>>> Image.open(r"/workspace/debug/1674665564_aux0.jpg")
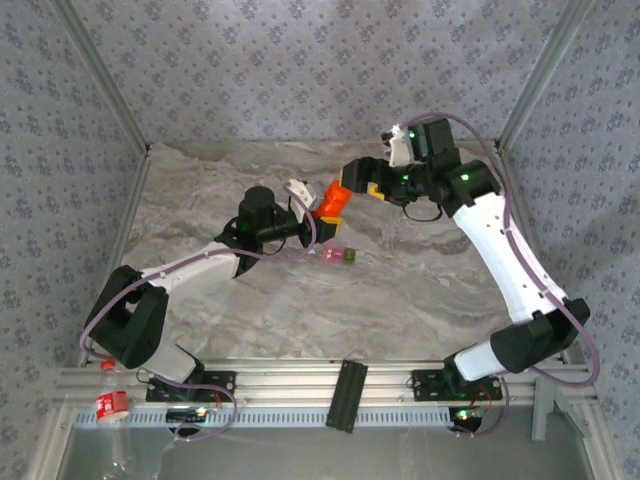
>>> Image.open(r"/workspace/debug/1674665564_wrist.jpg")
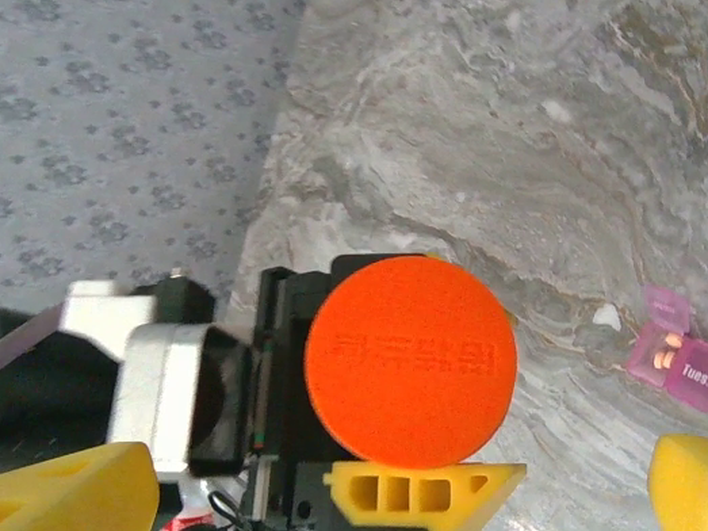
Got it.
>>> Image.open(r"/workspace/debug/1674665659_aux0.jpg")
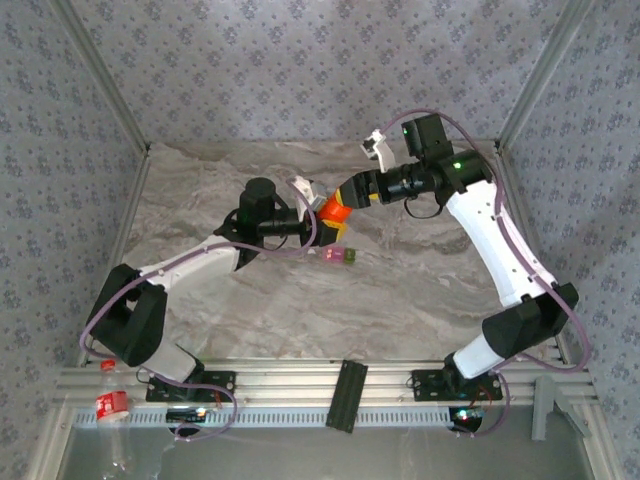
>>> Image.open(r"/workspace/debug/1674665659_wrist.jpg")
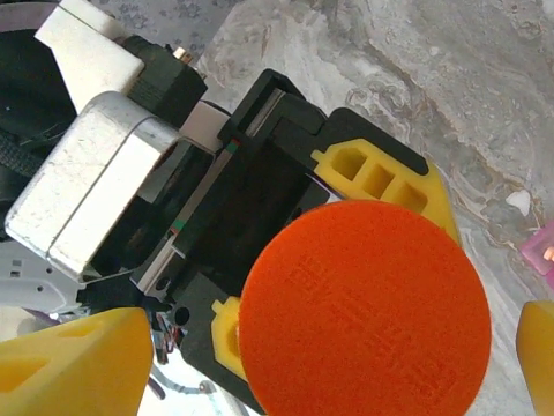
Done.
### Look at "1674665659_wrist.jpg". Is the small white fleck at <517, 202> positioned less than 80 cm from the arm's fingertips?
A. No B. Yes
B.

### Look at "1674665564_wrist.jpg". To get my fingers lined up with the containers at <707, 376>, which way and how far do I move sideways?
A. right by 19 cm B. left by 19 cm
A.

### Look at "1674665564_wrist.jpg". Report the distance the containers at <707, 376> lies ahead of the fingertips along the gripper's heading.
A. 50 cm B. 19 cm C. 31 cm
B.

